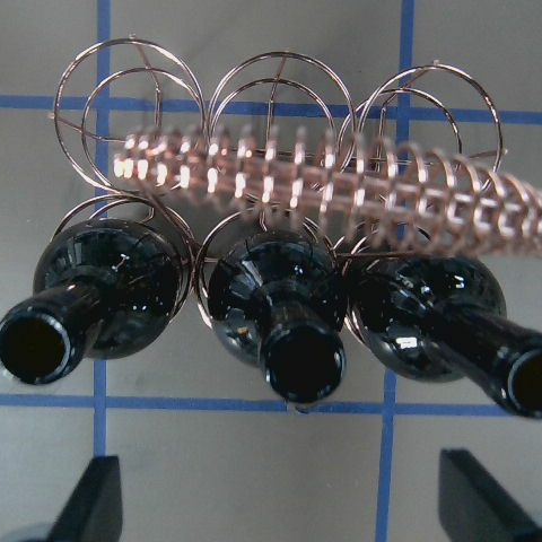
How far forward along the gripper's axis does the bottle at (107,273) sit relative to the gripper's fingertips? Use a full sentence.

Only counting the approach direction, the bottle at (107,273) is forward of the fingertip plane by 7.4 cm.

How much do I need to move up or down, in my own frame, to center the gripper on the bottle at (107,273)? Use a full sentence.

From the hand camera's perspective, the bottle at (107,273) is offset from the gripper centerline by 5.1 cm up.

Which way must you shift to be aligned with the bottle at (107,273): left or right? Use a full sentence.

Horizontally, the bottle at (107,273) is offset from the gripper to the left.

